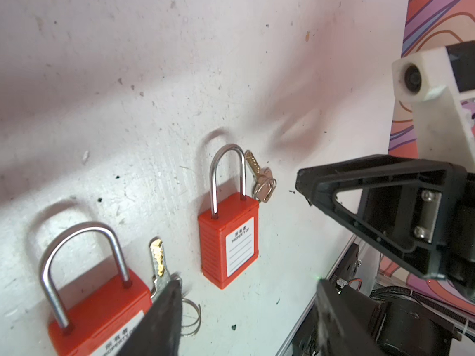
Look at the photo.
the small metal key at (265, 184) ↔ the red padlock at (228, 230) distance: 6 cm
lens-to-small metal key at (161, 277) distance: 16 cm
